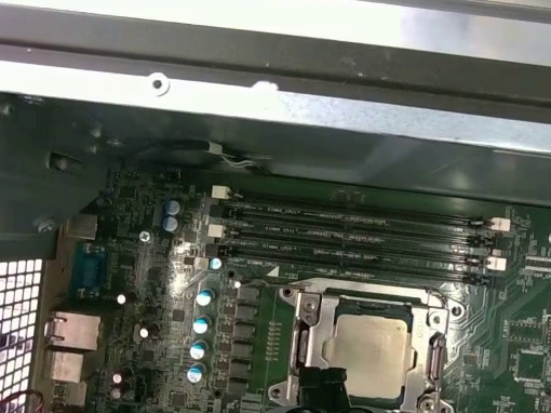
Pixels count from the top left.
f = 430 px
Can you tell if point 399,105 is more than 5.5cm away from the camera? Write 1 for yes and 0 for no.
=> 1
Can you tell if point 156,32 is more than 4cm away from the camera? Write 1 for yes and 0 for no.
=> 1
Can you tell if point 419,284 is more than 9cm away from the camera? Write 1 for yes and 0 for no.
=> 1
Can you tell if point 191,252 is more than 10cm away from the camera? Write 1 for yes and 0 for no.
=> 1
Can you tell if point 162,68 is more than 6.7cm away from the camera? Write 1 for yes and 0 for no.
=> 1
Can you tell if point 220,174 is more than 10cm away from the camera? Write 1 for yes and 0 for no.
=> 1
